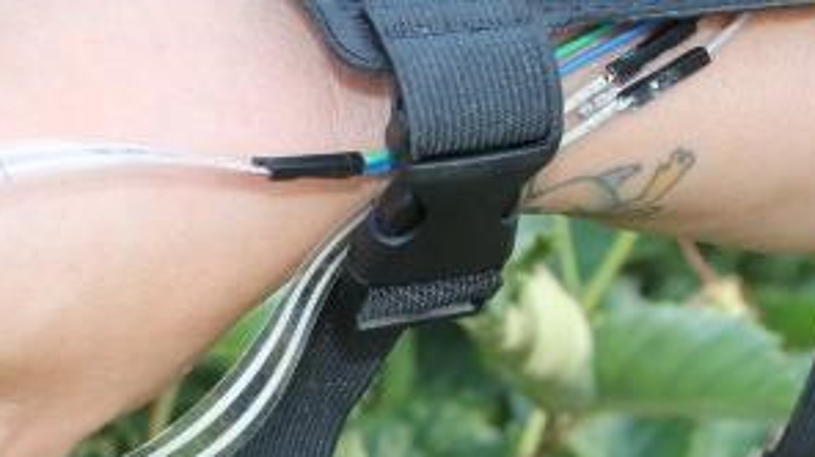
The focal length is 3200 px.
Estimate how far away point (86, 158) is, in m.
0.42
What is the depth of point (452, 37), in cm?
43.8
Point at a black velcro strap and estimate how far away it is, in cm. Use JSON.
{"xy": [295, 452], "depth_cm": 49.0}
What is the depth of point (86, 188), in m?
0.42
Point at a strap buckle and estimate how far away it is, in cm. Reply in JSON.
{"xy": [444, 229], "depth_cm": 45.1}
